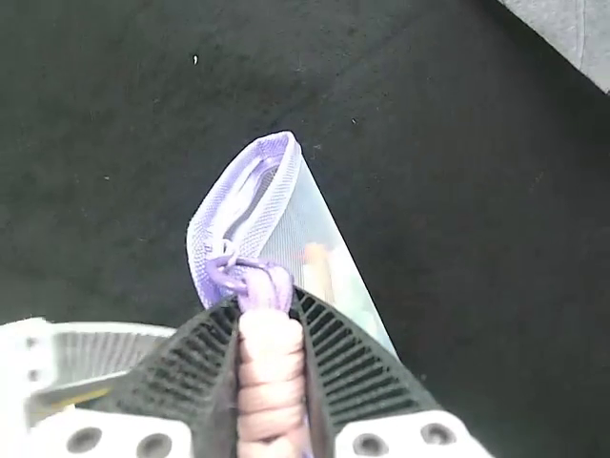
The z-distance from the camera to the spot at pixel x=104, y=387 is 14.6 centimetres.
From the viewpoint of this photo, the spot at pixel x=403, y=27 is 39.0 centimetres away.
From the lens, the spot at pixel x=58, y=110 is about 36.0 centimetres away.
Of the spot at pixel x=414, y=259 and the spot at pixel x=244, y=381, the one farther from the camera is the spot at pixel x=414, y=259.
The spot at pixel x=527, y=334 appears at a camera distance of 32.7 centimetres.
